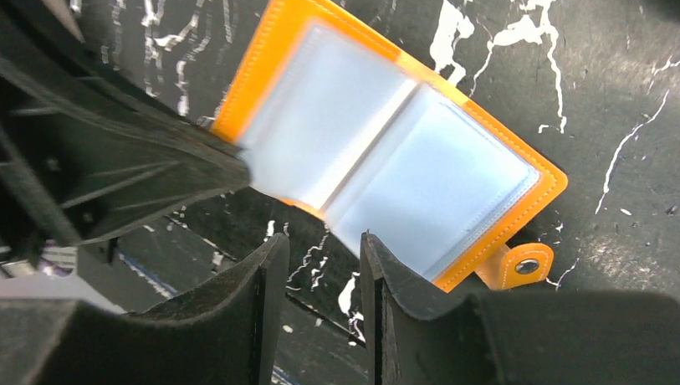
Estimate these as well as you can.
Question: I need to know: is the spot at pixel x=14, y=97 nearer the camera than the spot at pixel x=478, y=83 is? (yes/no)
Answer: Yes

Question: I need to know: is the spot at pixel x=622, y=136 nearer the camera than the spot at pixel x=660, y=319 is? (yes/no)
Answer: No

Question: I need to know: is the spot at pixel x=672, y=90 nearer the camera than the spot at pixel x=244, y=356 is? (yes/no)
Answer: No

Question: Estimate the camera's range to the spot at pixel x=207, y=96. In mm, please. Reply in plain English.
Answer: The spot at pixel x=207, y=96 is at a depth of 246 mm.

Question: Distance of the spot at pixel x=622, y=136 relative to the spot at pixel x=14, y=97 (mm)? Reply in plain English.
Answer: Going straight from the spot at pixel x=14, y=97 to the spot at pixel x=622, y=136 covers 227 mm.

